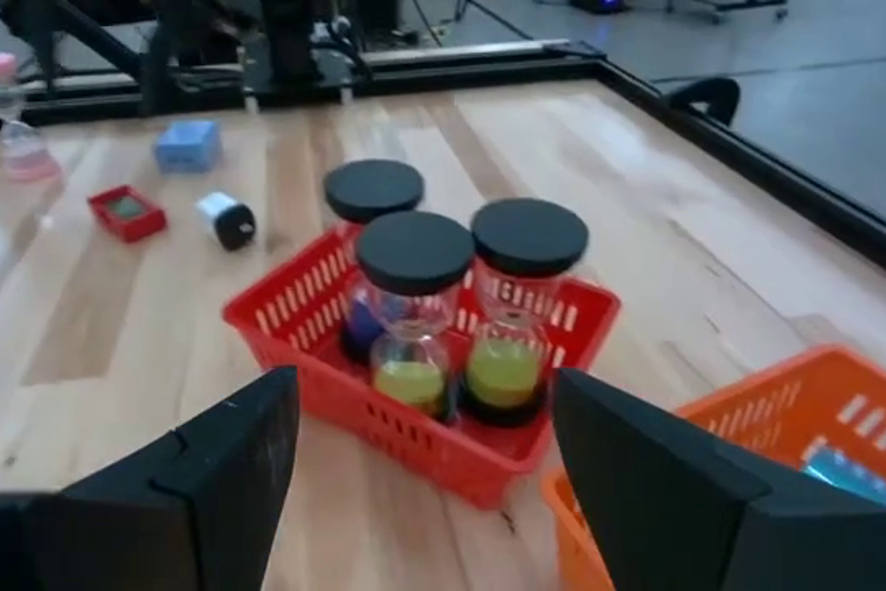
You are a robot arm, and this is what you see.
Lateral shift needed to align the end effector with the blue plug block at pixel (187, 148), in centimetres? Round it.
18 cm to the left, roughly.

Q: Based on the wrist camera image, which vertical direction must the end effector shift to point directly at the blue plug block at pixel (187, 148)?
Shift up, then it points at the blue plug block at pixel (187, 148).

For the TCP to reach the orange basket at pixel (814, 403), what translation is needed in the TCP frame, in centimetres? Round it.
Shift 17 cm to the right, 6 cm down and 10 cm forward.

